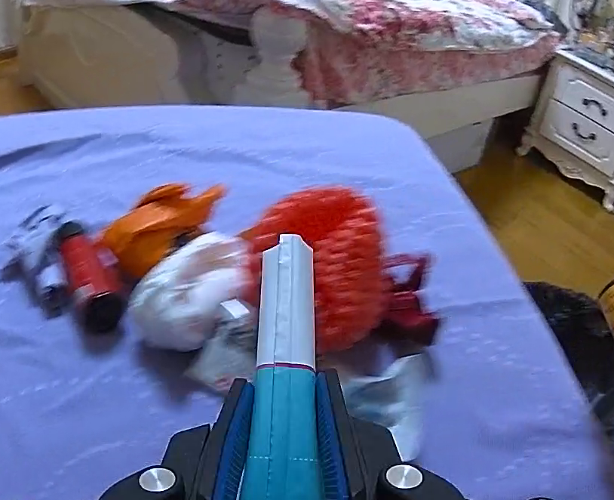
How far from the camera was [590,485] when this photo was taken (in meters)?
0.17

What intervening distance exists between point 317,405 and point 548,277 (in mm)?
1403

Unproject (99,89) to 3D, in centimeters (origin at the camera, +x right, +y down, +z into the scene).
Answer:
(-64.1, -51.3, 128.8)

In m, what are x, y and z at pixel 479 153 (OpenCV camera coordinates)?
(0.699, -0.394, 1.759)

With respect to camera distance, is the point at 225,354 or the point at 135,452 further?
the point at 225,354

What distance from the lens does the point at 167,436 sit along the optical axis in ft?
0.55

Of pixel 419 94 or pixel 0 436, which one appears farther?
pixel 419 94

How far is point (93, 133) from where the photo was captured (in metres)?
0.34

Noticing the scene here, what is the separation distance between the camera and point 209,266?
0.20 meters

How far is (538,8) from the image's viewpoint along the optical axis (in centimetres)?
174.6

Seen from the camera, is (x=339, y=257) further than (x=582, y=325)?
No

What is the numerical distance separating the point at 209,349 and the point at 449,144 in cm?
147.1

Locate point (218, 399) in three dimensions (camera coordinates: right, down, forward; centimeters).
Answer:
(-3.7, 6.3, 18.5)

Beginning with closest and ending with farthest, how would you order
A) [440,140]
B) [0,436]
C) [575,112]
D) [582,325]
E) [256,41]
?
[0,436], [582,325], [256,41], [440,140], [575,112]

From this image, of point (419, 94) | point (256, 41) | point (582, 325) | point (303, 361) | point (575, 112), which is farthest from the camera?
point (575, 112)

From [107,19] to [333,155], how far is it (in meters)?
1.08

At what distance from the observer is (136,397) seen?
0.18 meters

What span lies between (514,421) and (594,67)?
200.2 centimetres

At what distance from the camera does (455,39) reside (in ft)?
3.51

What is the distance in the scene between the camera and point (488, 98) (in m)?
1.47

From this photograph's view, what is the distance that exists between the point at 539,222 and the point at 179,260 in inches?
64.36

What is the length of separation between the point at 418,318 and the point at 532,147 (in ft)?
7.04

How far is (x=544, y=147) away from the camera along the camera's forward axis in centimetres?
189.1
